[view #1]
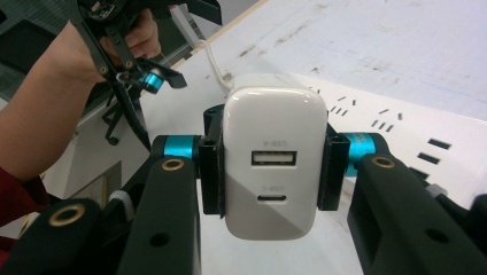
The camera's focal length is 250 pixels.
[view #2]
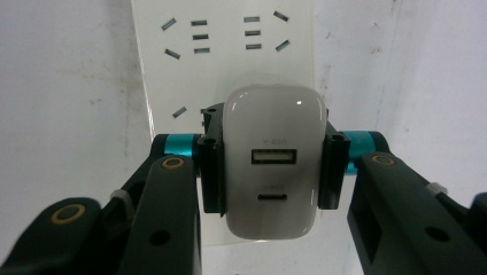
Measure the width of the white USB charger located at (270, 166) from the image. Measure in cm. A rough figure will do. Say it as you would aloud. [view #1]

Three centimetres

